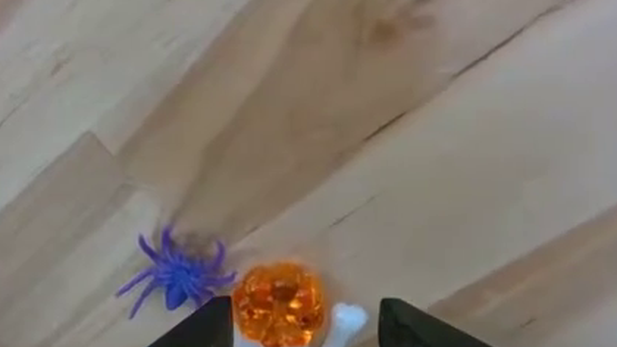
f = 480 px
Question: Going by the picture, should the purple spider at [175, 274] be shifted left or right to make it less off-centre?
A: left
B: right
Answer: B

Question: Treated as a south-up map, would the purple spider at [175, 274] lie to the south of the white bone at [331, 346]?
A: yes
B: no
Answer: A

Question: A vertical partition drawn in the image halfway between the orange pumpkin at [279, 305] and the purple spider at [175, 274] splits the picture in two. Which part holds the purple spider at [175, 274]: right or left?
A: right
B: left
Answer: B

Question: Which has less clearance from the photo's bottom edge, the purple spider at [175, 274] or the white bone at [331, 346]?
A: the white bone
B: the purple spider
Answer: A

